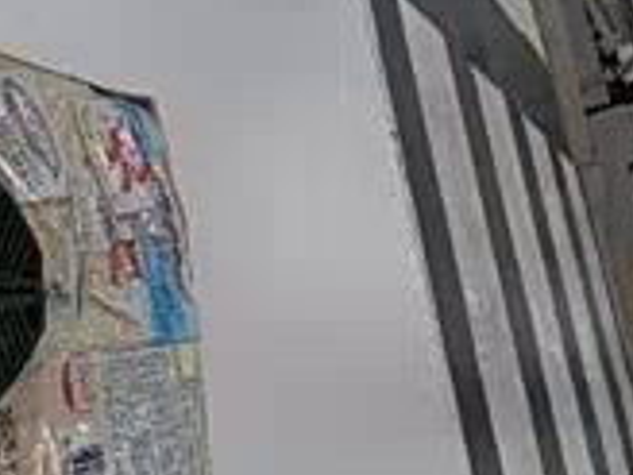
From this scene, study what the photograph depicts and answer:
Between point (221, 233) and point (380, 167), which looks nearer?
point (221, 233)

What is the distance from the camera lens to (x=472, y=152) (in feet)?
12.76

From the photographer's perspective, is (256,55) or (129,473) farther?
(256,55)

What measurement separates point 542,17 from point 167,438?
699.5cm

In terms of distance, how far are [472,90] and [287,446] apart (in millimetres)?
3981

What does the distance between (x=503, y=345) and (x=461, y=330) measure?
0.49m

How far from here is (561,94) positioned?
6510 millimetres

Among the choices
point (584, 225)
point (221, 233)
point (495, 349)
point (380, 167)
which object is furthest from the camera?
point (584, 225)

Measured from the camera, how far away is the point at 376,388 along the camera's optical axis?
1.635 feet

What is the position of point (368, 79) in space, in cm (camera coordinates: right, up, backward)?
(4.0, 12.1, -65.7)

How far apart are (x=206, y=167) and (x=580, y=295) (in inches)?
200.69

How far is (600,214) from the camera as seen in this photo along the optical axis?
21.571 feet

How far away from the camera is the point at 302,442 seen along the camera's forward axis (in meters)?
0.41

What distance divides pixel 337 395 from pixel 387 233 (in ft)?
0.55

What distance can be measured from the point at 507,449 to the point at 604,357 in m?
2.52

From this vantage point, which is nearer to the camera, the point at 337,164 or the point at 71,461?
the point at 71,461

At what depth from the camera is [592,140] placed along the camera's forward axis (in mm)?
6553

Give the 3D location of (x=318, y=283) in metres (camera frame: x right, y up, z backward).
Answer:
(0.001, -0.027, -0.478)

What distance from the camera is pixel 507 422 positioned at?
3222mm

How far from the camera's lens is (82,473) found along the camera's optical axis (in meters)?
0.21

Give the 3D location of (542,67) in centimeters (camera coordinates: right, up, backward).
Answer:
(166.0, 124.4, -628.6)

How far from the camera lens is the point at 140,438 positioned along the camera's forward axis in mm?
233

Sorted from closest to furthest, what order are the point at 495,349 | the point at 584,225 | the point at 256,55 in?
1. the point at 256,55
2. the point at 495,349
3. the point at 584,225
